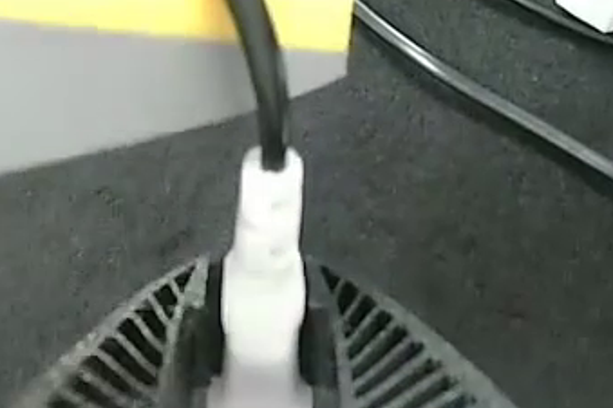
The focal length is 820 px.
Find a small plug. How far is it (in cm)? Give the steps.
Location: (259, 372)
Endpoints: (221, 308), (304, 308)
Span in pixels = 304 - 221 = 83 px
True span ≈ 1.2 cm
Depth = focal length * true span / span in pixels = 820 * 1.2 / 83 = 11.9 cm
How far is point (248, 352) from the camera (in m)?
0.12
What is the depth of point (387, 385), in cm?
10.1
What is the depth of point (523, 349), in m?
0.21
